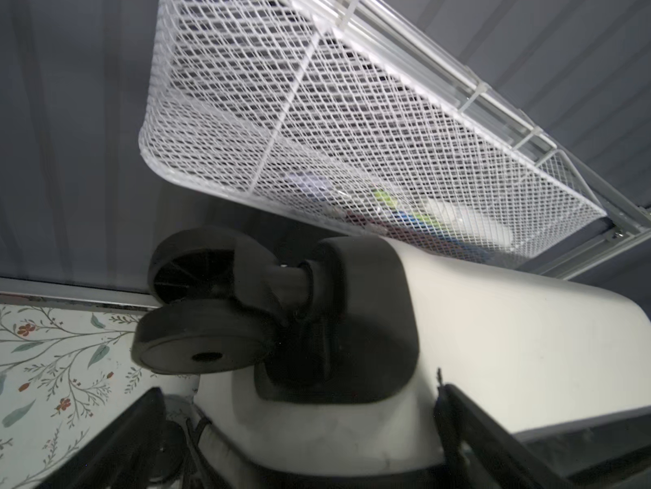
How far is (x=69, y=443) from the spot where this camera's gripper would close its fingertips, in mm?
398

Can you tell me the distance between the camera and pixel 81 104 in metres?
0.229

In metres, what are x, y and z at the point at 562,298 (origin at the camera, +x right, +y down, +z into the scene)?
(0.140, 0.030, 0.177)

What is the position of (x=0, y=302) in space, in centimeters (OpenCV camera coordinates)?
(-44.3, 7.4, 33.1)

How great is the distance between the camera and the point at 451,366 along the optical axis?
10.9cm

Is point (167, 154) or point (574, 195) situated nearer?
point (167, 154)

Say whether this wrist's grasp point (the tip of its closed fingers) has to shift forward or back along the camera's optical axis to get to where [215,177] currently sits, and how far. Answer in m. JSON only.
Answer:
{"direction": "forward", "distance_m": 0.072}

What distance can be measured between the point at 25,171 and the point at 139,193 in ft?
0.351

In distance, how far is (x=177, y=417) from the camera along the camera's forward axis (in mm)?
353

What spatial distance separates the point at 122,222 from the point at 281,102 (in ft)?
1.026

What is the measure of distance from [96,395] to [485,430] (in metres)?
0.454

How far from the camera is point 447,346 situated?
0.367 ft

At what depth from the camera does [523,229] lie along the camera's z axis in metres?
0.272

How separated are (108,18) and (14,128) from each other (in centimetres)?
14.4

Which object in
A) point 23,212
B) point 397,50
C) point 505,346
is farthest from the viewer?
point 23,212

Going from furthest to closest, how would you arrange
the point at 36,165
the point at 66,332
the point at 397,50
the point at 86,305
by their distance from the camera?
the point at 86,305, the point at 66,332, the point at 36,165, the point at 397,50

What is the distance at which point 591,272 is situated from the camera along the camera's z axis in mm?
605

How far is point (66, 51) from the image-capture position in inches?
7.90

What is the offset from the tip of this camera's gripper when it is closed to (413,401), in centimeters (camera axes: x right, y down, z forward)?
(3.9, -0.1, 0.2)

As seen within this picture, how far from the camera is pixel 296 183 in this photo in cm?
19.8

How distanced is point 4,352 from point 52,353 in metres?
0.048

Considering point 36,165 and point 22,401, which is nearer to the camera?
point 36,165

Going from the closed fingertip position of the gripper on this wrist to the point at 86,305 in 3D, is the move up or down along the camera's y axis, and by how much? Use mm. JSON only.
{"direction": "down", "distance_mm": 35}

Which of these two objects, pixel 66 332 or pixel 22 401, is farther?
pixel 66 332

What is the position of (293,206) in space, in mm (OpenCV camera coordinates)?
(-25, -26, 201)

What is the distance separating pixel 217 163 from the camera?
0.537ft

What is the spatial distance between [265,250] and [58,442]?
406 millimetres
